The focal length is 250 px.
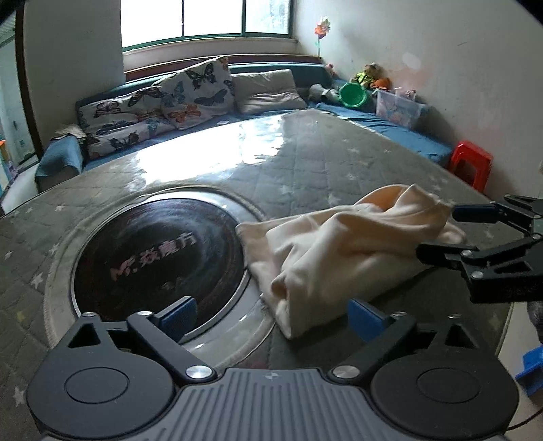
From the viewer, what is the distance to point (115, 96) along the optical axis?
1.286 metres

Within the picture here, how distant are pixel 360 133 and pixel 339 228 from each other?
18.94 inches

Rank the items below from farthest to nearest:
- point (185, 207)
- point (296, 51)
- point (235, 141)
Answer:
point (296, 51) > point (235, 141) > point (185, 207)

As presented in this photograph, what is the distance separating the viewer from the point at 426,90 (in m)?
1.500

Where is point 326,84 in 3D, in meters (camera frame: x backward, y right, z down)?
(-2.134, 0.541, -1.545)

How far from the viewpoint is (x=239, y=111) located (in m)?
1.726

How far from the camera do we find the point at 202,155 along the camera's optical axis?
1.483ft

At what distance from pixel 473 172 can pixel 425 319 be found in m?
1.767

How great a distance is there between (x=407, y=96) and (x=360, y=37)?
87.7 centimetres

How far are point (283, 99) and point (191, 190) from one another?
1738mm

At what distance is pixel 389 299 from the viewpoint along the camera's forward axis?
0.778ft

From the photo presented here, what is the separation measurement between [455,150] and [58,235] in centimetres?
201.9

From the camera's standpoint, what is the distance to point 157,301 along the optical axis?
227 mm

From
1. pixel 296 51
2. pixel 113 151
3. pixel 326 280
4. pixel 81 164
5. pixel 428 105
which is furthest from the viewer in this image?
pixel 296 51

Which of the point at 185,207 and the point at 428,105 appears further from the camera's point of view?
the point at 428,105

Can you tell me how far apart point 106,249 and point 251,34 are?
2988 millimetres

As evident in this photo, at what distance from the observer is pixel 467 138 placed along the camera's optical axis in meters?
1.390

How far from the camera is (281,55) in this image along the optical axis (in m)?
2.074

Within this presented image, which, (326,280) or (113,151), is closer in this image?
(326,280)

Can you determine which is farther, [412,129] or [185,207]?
[412,129]

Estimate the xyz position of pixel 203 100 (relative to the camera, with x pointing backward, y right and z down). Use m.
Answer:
(-1.560, -0.492, -0.990)

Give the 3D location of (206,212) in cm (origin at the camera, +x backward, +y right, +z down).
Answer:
(-33.0, -8.9, -3.6)

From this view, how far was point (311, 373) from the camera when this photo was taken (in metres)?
0.064
